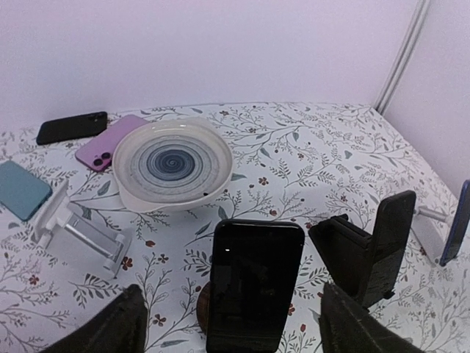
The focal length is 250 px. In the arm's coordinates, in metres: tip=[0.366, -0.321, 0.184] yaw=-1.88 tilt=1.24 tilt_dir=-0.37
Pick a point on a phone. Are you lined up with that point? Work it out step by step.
Phone: at (257, 254)
Spot straight below the gripper: (205, 339)
Error right in the image ≈ 0.030 m
Error up in the image ≈ 0.058 m
Image right, in the arm's axes = (cos(yaw), sin(yaw)) = (cos(-1.88), sin(-1.88)) = (-0.304, -0.953)
Image up, in the arm's axes = (-sin(yaw), cos(yaw)) = (0.953, -0.304)
Move = error right × image right + error up × image up = 0.030 × (-0.304, -0.953) + 0.058 × (0.953, -0.304) = (0.046, -0.046) m
Target = tip + move = (0.366, -0.321) + (0.046, -0.046) = (0.412, -0.367) m
Distance to move = √(0.046² + (-0.046)²) = 0.065 m
Lined up (within 0.02 m)? 0.065 ≥ 0.02, so no
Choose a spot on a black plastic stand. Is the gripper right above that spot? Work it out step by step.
Black plastic stand: at (369, 255)
Spot straight below the gripper: (205, 339)
Error right in the image ≈ 0.160 m
Error up in the image ≈ 0.070 m
Image right, in the arm's axes = (cos(yaw), sin(yaw)) = (cos(-1.88), sin(-1.88)) = (-0.304, -0.953)
Image up, in the arm's axes = (-sin(yaw), cos(yaw)) = (0.953, -0.304)
Move = error right × image right + error up × image up = 0.160 × (-0.304, -0.953) + 0.070 × (0.953, -0.304) = (0.018, -0.174) m
Target = tip + move = (0.366, -0.321) + (0.018, -0.174) = (0.384, -0.495) m
Distance to move = √(0.018² + (-0.174)²) = 0.175 m
Lined up (within 0.02 m)? 0.175 ≥ 0.02, so no
